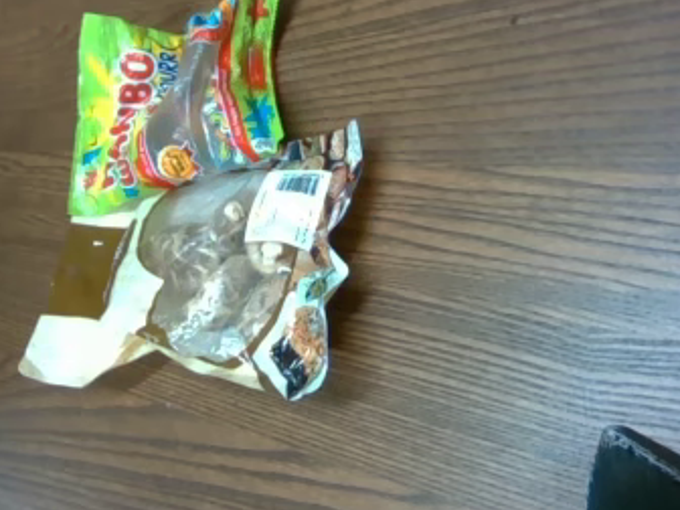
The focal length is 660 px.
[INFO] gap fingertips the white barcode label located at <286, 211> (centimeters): 26.3
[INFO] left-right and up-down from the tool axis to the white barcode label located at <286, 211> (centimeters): 0.8 right, 7.2 down
